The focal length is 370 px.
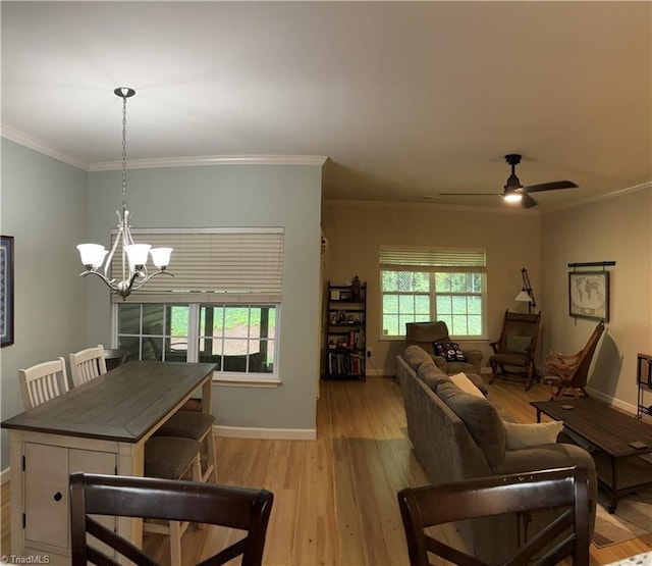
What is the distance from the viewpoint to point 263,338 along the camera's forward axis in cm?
361

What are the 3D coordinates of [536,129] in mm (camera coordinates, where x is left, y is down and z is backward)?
(-1538, -1125, -2715)

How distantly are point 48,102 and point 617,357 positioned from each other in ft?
20.2

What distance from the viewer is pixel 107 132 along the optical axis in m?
2.85

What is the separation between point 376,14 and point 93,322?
357 cm

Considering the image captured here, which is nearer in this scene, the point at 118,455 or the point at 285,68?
the point at 118,455

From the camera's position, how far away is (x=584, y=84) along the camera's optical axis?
207cm

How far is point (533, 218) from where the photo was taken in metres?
6.06

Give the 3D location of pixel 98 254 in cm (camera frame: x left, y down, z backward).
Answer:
(125, -16, -204)

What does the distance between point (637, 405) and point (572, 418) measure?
83.5 inches

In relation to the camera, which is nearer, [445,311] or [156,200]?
[156,200]

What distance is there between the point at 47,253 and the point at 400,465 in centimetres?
344

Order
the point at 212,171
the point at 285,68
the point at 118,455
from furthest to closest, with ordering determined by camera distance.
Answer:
the point at 212,171
the point at 285,68
the point at 118,455

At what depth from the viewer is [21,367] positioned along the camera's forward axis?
2.89m

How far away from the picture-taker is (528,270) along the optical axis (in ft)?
19.9

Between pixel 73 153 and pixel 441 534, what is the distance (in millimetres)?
4091

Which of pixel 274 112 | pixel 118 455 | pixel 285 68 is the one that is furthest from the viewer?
pixel 274 112

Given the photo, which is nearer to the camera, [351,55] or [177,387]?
[351,55]

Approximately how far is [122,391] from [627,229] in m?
5.53

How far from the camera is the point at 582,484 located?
100cm

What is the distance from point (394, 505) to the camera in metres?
2.49

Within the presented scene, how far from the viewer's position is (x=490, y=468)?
191cm

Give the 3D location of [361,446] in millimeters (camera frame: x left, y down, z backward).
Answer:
(-317, 1471, -3352)
